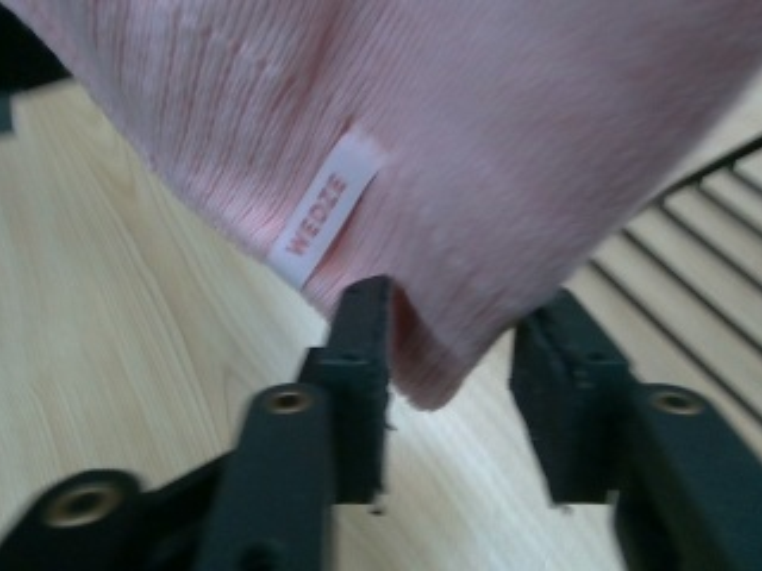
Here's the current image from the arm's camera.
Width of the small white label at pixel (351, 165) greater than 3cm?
No
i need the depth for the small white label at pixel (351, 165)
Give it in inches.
4.9in
